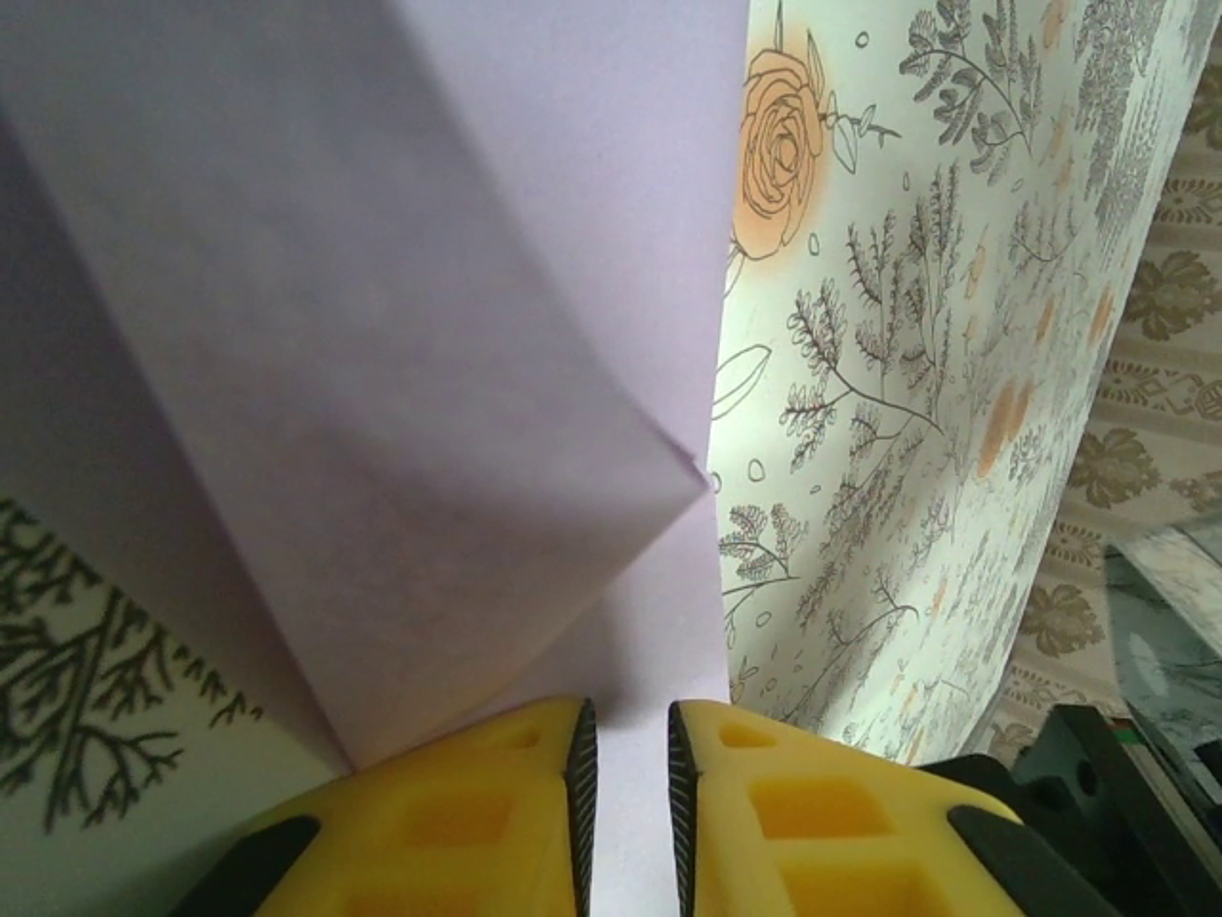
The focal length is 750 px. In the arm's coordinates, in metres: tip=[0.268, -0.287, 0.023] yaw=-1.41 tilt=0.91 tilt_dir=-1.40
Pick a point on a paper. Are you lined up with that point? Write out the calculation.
Paper: pixel (382, 342)
Going straight down, the gripper lands at: (582, 703)
Error right in the picture ≈ -0.021 m
Error up in the picture ≈ 0.054 m
Picture right, in the arm's axes = (cos(yaw), sin(yaw)) = (cos(-1.41), sin(-1.41)) = (0.160, -0.987)
Picture up, in the arm's axes = (-sin(yaw), cos(yaw)) = (0.987, 0.160)
Move = error right × picture right + error up × picture up = -0.021 × (0.160, -0.987) + 0.054 × (0.987, 0.160) = (0.050, 0.029) m
Goal = tip + move = (0.268, -0.287) + (0.050, 0.029) = (0.318, -0.258) m
Length of the move = √(0.050² + 0.029²) = 0.058 m
Lined up (within 0.02 m)? 0.058 ≥ 0.02, so no
